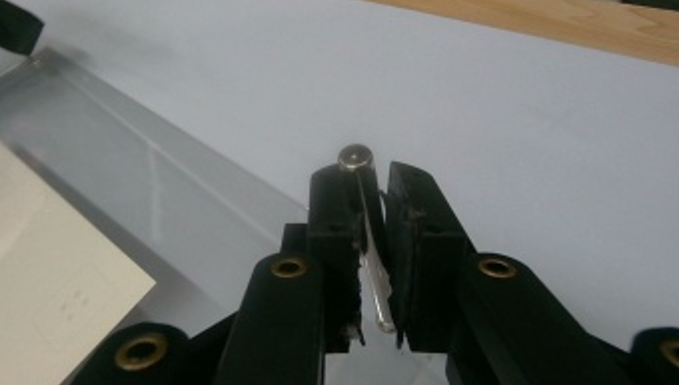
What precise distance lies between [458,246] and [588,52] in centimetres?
21.3

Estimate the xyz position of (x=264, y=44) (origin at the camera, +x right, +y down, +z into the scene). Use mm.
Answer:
(-51, -101, 291)

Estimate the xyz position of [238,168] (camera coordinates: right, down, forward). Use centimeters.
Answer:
(-5.1, -1.2, 21.9)

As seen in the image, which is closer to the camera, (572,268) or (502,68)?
(572,268)

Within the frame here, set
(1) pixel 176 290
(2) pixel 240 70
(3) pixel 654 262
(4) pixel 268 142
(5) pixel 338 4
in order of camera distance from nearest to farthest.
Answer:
(3) pixel 654 262
(1) pixel 176 290
(4) pixel 268 142
(2) pixel 240 70
(5) pixel 338 4

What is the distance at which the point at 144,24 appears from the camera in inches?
13.42

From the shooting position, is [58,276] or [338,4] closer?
[58,276]

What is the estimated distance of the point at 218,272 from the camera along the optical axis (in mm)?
181

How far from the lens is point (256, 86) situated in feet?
0.86

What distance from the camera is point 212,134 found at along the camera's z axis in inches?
9.41

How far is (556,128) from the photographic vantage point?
0.20 metres

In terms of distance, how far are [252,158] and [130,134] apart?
0.09 meters

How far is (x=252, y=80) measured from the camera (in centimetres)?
26.7

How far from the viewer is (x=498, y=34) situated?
0.26m

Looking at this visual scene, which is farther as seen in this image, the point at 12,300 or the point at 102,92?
the point at 102,92

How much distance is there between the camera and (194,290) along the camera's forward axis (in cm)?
17.7

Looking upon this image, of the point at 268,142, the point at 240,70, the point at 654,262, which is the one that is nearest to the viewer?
the point at 654,262

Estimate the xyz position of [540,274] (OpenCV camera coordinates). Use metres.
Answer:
(0.073, 0.030, 0.161)

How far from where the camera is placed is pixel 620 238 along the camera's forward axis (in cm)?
16.5

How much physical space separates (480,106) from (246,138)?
12.3cm

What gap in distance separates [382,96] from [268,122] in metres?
0.06

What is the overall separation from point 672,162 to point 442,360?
129 millimetres

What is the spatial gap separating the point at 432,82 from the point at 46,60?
298 millimetres
